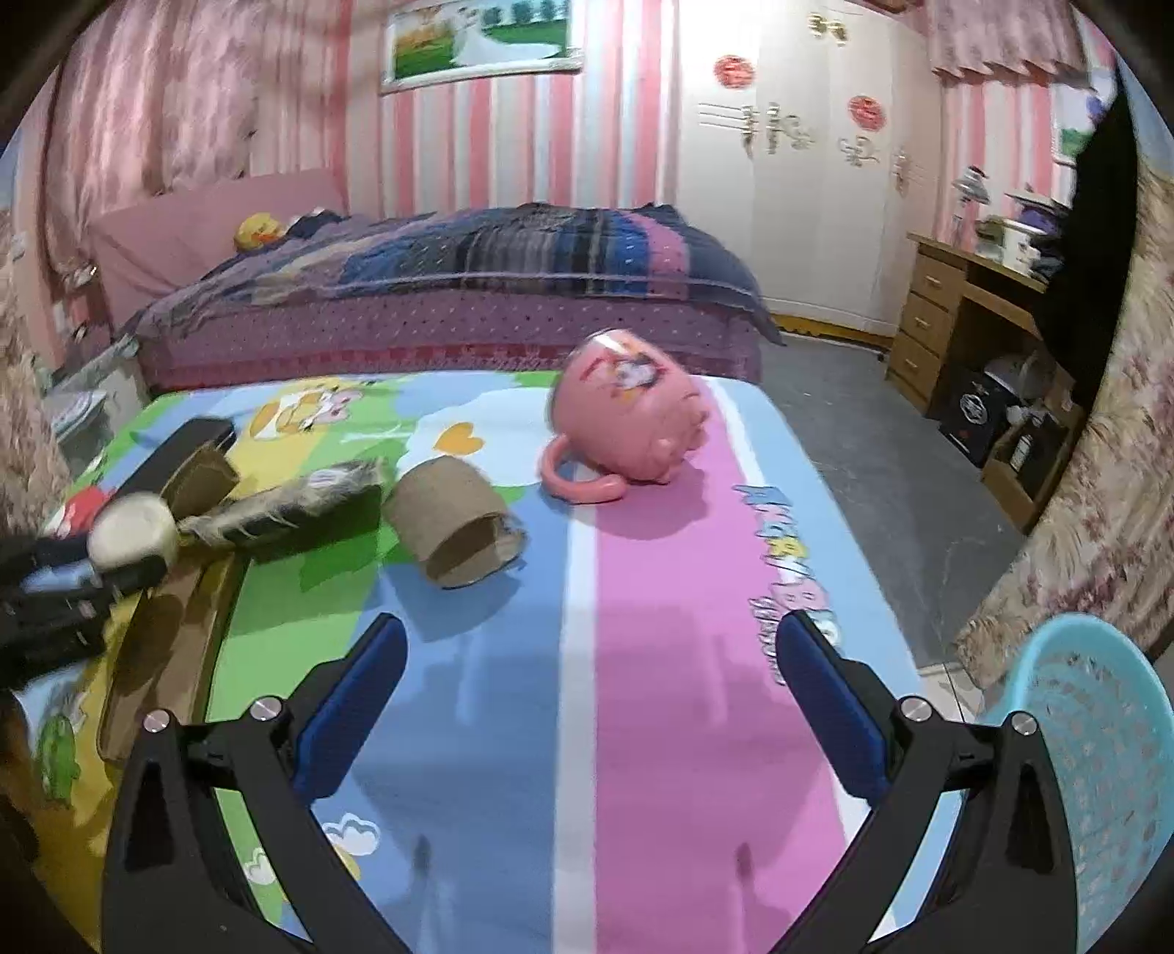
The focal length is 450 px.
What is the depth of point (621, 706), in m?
0.157
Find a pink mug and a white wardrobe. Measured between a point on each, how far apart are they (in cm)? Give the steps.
Pink mug: at (625, 409), depth ≈ 23.1 cm
White wardrobe: at (789, 173), depth ≈ 173.3 cm
Gap in the image plane ≈ 181.8 cm
Depth gap = 173.3 − 23.1 = 150.2 cm
Total distance = √(gap in the image plane² + depth gap²) = √(181.8² + 150.2²) = 235.8 cm
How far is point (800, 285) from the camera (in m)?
2.088
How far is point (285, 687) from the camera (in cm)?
14.7
